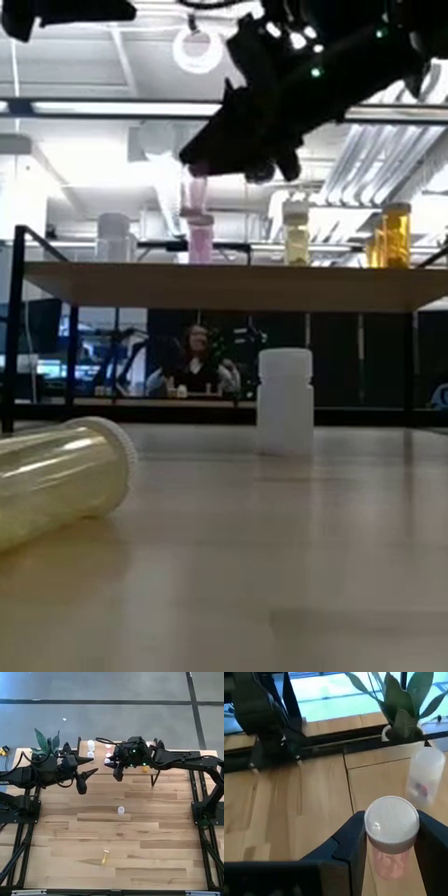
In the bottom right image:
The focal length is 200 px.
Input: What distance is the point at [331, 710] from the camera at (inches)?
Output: Approximately 98.6 inches.
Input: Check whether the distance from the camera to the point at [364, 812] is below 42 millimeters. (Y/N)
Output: N
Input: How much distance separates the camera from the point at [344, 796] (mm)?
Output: I'd say 436 millimeters.
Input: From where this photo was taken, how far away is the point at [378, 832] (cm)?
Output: Its depth is about 8.5 centimeters.
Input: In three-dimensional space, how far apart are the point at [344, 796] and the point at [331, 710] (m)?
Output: It's about 2.264 meters.
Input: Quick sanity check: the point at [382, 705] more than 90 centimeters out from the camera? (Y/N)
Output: N
